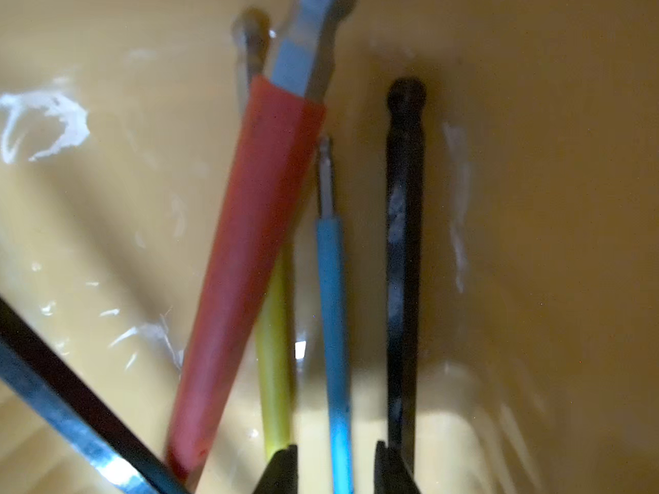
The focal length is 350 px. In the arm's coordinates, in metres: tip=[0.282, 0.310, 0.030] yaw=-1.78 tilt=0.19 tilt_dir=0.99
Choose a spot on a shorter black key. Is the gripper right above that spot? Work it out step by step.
Shorter black key: at (404, 269)
Going straight down, the gripper lands at: (336, 441)
Error right in the image ~ 0.015 m
Error up in the image ~ 0.050 m
Image right, in the arm's axes = (cos(yaw), sin(yaw)) = (cos(-1.78), sin(-1.78)) = (-0.208, -0.978)
Image up, in the arm's axes = (-sin(yaw), cos(yaw)) = (0.978, -0.208)
Move = error right * image right + error up * image up = 0.015 * (-0.208, -0.978) + 0.050 * (0.978, -0.208) = (0.046, -0.025) m
New position = tip + move = (0.282, 0.310) + (0.046, -0.025) = (0.328, 0.285) m
Distance to move = sqrt(0.046**2 + (-0.025)**2) = 0.052 m
Lined up (within 0.02 m)? 0.052 >= 0.02, so no
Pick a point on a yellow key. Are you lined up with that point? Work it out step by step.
Yellow key: at (274, 374)
Going straight down, the gripper lands at: (336, 441)
Error right in the image ~ -0.016 m
Error up in the image ~ 0.023 m
Image right, in the arm's axes = (cos(yaw), sin(yaw)) = (cos(-1.78), sin(-1.78)) = (-0.208, -0.978)
Image up, in the arm's axes = (-sin(yaw), cos(yaw)) = (0.978, -0.208)
Move = error right * image right + error up * image up = -0.016 * (-0.208, -0.978) + 0.023 * (0.978, -0.208) = (0.026, 0.011) m
New position = tip + move = (0.282, 0.310) + (0.026, 0.011) = (0.308, 0.321) m
Distance to move = sqrt(0.026**2 + 0.011**2) = 0.028 m
Lined up (within 0.02 m)? 0.028 >= 0.02, so no
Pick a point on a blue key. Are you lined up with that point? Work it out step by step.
Blue key: at (331, 294)
Going straight down, the gripper lands at: (336, 441)
Error right in the image ~ -0.001 m
Error up in the image ~ 0.045 m
Image right, in the arm's axes = (cos(yaw), sin(yaw)) = (cos(-1.78), sin(-1.78)) = (-0.208, -0.978)
Image up, in the arm's axes = (-sin(yaw), cos(yaw)) = (0.978, -0.208)
Move = error right * image right + error up * image up = -0.001 * (-0.208, -0.978) + 0.045 * (0.978, -0.208) = (0.044, -0.008) m
New position = tip + move = (0.282, 0.310) + (0.044, -0.008) = (0.326, 0.302) m
Distance to move = sqrt(0.044**2 + (-0.008)**2) = 0.045 m
Lined up (within 0.02 m)? 0.045 >= 0.02, so no
